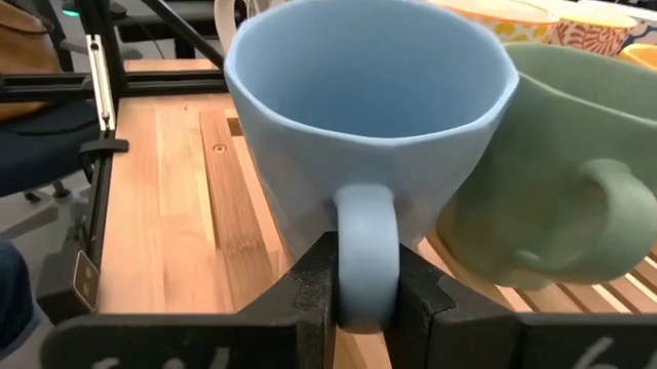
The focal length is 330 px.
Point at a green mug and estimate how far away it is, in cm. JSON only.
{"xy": [555, 175], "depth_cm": 11.9}
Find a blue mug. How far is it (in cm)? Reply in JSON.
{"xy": [371, 113], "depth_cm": 15.9}
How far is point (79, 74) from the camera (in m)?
0.598
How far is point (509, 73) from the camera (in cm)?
10.7
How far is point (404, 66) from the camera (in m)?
0.143
